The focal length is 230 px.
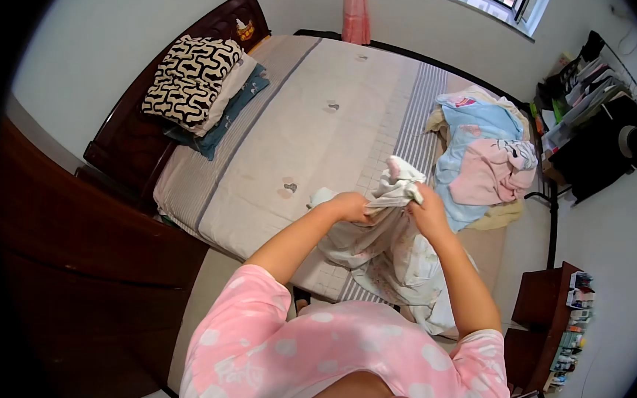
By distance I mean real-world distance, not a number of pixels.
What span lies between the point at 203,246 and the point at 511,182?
6.384 ft

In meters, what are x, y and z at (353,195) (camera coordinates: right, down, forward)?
(0.085, -0.009, 0.548)

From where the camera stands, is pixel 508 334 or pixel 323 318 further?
pixel 508 334

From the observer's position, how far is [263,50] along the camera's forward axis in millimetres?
1628

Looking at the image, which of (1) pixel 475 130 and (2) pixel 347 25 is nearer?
(1) pixel 475 130

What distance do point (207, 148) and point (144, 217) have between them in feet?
2.09

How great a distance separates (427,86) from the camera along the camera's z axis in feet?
4.59

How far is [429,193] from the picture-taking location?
0.39m

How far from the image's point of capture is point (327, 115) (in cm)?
136.3

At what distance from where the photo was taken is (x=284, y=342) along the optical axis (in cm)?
24.4

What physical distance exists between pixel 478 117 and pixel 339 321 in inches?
43.23

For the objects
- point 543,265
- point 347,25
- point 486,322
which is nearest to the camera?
point 486,322

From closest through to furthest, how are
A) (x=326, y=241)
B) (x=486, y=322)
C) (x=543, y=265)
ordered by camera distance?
(x=486, y=322) < (x=326, y=241) < (x=543, y=265)

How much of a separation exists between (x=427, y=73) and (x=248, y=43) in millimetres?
1538

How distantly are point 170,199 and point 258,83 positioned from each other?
3.310 feet

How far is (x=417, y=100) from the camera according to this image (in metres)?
1.35

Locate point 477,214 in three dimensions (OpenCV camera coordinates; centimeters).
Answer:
(79.1, 8.1, 93.6)

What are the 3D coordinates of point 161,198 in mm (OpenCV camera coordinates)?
(-1073, -3, 1275)

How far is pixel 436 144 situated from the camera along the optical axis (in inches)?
47.41

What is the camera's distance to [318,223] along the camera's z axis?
470mm

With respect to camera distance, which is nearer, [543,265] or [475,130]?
[475,130]

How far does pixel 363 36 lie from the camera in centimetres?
195.1

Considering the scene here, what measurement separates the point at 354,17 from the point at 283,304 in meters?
2.37
